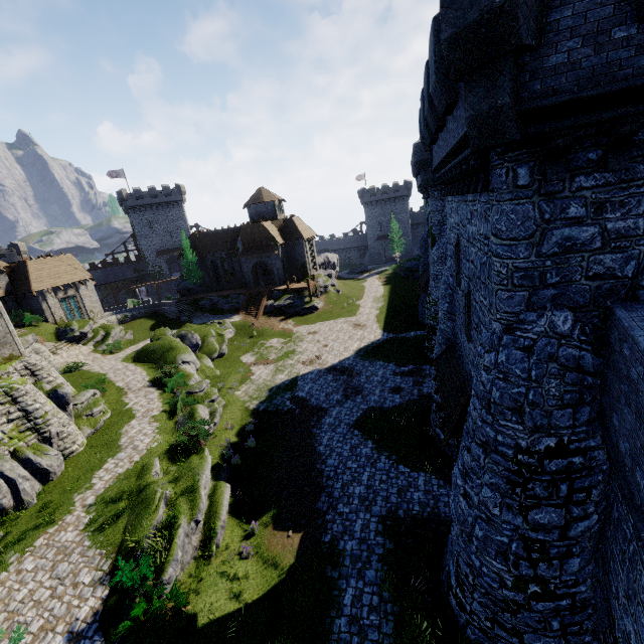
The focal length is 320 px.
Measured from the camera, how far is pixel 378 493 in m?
15.6

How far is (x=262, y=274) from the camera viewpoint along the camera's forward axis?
56562 mm

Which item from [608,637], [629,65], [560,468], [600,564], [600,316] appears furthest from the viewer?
[600,564]

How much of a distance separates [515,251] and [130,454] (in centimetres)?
2037

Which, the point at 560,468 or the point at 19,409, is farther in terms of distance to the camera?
the point at 19,409

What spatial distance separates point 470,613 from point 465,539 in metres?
2.67

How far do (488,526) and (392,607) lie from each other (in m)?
5.58

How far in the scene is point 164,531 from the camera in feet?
41.1

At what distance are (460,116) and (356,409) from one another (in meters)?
18.6

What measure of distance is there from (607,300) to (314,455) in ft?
52.1

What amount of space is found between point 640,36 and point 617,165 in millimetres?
1872

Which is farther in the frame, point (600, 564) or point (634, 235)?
point (600, 564)

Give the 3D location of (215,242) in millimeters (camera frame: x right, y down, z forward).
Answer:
(-16804, -12663, 50969)

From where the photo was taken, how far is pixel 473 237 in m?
9.63

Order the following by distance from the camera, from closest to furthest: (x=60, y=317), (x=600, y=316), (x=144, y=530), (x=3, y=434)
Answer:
(x=600, y=316), (x=144, y=530), (x=3, y=434), (x=60, y=317)

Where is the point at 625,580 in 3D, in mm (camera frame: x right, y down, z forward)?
(6647, 5655, 7055)

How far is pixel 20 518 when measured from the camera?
14422mm

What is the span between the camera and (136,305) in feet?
155

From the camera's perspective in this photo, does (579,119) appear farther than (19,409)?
No

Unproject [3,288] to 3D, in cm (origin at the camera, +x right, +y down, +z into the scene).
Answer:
(-3384, -358, 3422)

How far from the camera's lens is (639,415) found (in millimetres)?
5148

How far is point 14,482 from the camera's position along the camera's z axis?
591 inches

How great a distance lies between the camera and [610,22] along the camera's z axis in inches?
201
